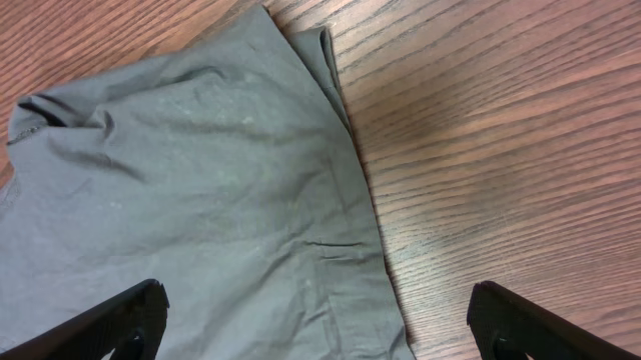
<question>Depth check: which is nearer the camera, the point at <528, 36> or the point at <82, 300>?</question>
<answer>the point at <528, 36></answer>
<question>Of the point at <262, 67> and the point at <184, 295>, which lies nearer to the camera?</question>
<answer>the point at <262, 67></answer>
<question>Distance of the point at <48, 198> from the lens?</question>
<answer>275mm</answer>
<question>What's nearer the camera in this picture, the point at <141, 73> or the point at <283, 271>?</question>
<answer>the point at <141, 73></answer>
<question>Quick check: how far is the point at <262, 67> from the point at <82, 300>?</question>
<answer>289mm</answer>
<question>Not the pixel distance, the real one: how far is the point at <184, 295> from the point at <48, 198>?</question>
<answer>142mm</answer>
